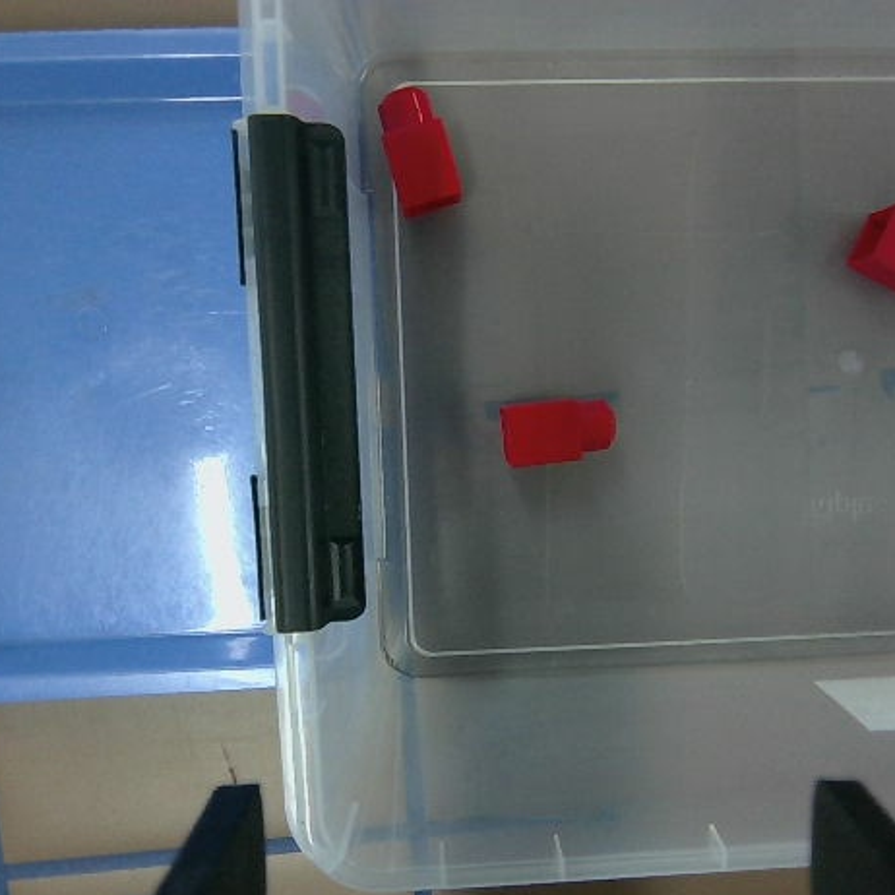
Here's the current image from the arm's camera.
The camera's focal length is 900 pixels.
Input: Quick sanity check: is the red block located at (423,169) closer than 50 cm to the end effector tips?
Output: Yep.
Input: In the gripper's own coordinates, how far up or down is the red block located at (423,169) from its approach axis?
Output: 17.4 cm up.
